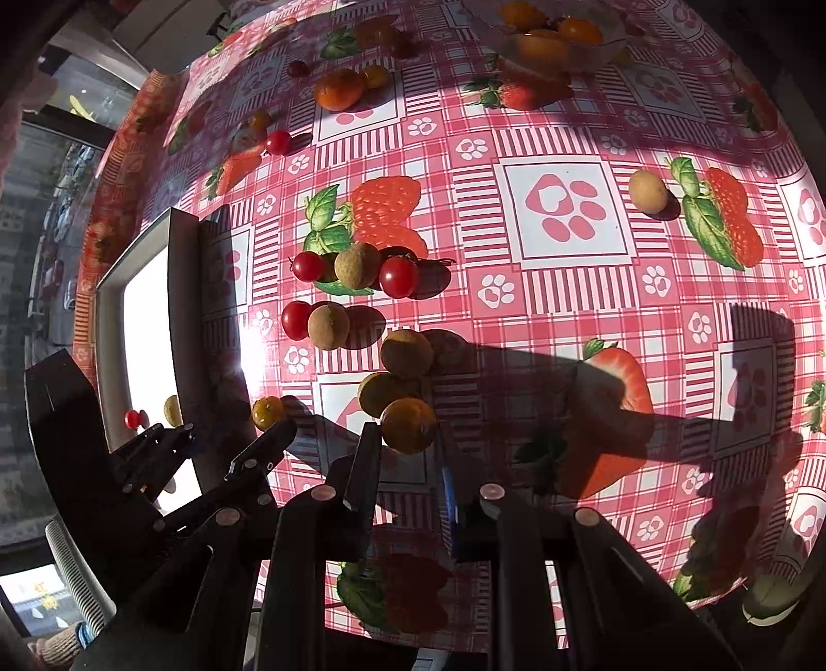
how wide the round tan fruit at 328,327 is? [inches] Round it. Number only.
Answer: 1
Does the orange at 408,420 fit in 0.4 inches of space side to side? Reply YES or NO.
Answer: NO
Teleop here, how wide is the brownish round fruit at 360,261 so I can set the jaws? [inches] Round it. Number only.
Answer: 1
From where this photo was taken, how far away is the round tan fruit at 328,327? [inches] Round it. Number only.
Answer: 7
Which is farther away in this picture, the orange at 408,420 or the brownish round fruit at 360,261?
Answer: brownish round fruit
